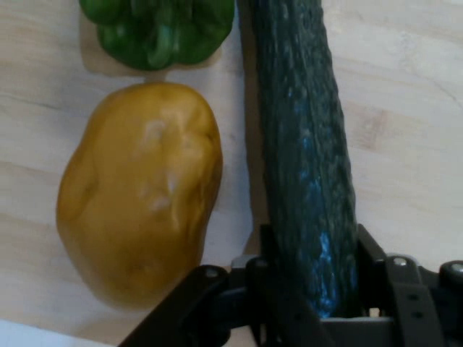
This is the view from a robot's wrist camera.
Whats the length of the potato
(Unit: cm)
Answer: Roughly 10.1 centimetres
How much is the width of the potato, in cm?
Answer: Roughly 5.9 centimetres
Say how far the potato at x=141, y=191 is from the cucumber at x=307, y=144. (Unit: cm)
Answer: Roughly 6.1 centimetres
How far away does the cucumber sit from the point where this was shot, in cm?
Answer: Roughly 15.4 centimetres
